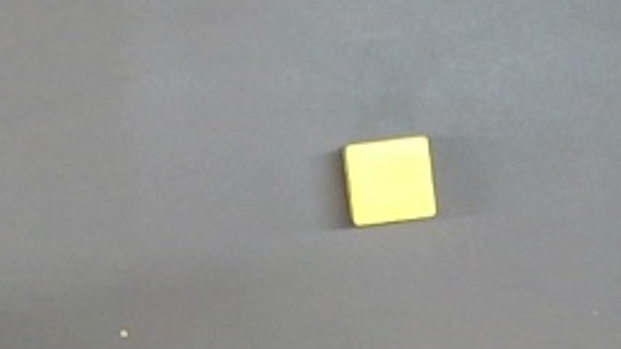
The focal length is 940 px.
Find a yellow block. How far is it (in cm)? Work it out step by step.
Position in the image: (388, 174)
Endpoints: (347, 186), (433, 176)
Size in the image = sqrt((433 - 347)**2 + (186 - 176)**2) = 87 px
Actual size ~ 5.3 cm
Depth = focal length * actual size / size in the image = 940 * 5.3 / 87 = 57.3 cm
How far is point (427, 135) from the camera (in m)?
0.604
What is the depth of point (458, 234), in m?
0.609
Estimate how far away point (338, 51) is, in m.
0.599
